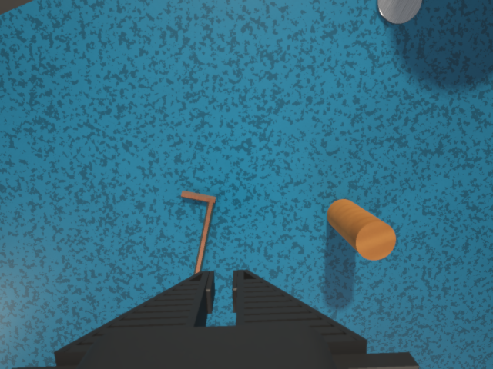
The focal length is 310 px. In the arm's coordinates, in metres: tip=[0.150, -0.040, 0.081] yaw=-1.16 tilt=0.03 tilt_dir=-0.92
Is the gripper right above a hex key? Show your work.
Hex key: at (206, 224)
Going straight down, the gripper lands at: (226, 240)
Gap right in the image ≈ -0.011 m
Gap up in the image ≈ 0.011 m
Image right, in the arm's axes = (cos(yaw), sin(yaw)) = (cos(-1.16), sin(-1.16)) = (0.399, -0.917)
Image up, in the arm's axes = (-sin(yaw), cos(yaw)) = (0.917, 0.399)
Move = gap right · image right + gap up · image up = -0.011 · (0.399, -0.917) + 0.011 · (0.917, 0.399) = (0.006, 0.014) m
Target = tip + move = (0.150, -0.040) + (0.006, 0.014) = (0.156, -0.026) m
Distance to move = √(0.006² + 0.014²) = 0.015 m
Lined up (within 0.02 m)? 0.015 < 0.02, so yes
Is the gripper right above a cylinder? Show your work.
Cylinder: at (361, 229)
Going straight down, the gripper lands at: (226, 240)
Gap right in the image ≈ 0.064 m
Gap up in the image ≈ 0.020 m
Image right, in the arm's axes = (cos(yaw), sin(yaw)) = (cos(-1.16), sin(-1.16)) = (0.399, -0.917)
Image up, in the arm's axes = (-sin(yaw), cos(yaw)) = (0.917, 0.399)
Move = gap right · image right + gap up · image up = 0.064 · (0.399, -0.917) + 0.020 · (0.917, 0.399) = (0.044, -0.051) m
Target = tip + move = (0.150, -0.040) + (0.044, -0.051) = (0.194, -0.091) m
Distance to move = √(0.044² + (-0.051)²) = 0.067 m
Lined up (within 0.02 m)? 0.067 ≥ 0.02, so no
